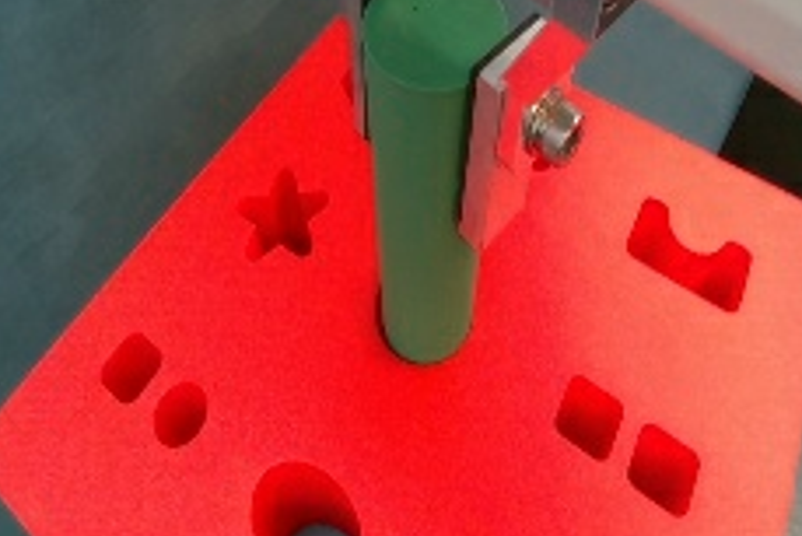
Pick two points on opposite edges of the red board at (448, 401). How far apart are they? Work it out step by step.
Actual size ≈ 24.8 cm
Edge pixels: (69, 333), (796, 465)
Apparent size = √((796 - 69)² + (465 - 333)²) = 739 px
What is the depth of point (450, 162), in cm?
12.6
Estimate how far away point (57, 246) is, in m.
0.248
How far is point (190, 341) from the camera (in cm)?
19.6
